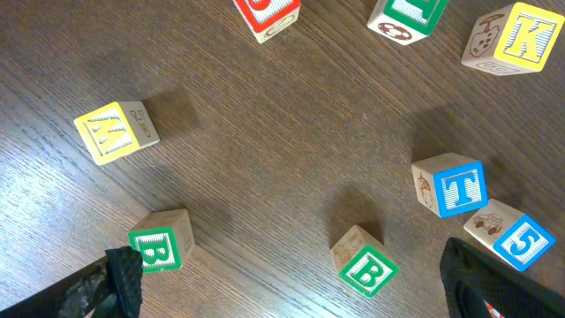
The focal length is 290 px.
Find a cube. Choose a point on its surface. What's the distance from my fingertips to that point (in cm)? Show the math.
Where the fingertips would meet: at (279, 261), depth ≈ 9.5 cm
Cube: at (116, 129), depth ≈ 16.8 cm
Ahead = object depth - fingertip depth = 16.8 - 9.5 = 7.3 cm
Right of the fingertips ≈ -9.6 cm
Down from the fingertips ≈ -5.1 cm
Total distance = √(ahead² + right² + down²) = √(7.3² + (-9.6)² + (-5.1)²) = 13.1 cm
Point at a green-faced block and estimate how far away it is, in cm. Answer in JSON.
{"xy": [161, 237], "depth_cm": 18.1}
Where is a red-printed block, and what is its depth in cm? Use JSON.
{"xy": [269, 14], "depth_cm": 15.5}
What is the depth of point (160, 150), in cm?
20.1
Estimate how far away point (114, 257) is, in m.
0.081
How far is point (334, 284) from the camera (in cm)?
22.3
